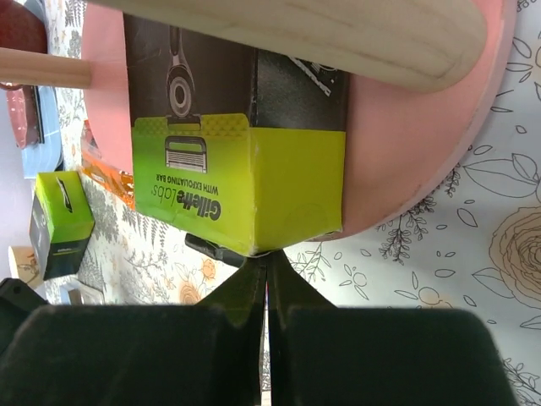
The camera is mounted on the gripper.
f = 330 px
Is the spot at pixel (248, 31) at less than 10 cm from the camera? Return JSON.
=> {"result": true}
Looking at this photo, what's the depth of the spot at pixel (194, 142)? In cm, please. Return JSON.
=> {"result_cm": 13}
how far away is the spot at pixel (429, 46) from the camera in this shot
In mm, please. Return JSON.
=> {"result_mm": 92}
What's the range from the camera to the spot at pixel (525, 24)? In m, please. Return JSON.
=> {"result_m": 0.12}
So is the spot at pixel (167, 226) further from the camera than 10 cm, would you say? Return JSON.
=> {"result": true}
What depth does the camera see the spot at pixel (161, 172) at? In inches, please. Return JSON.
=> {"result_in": 6}
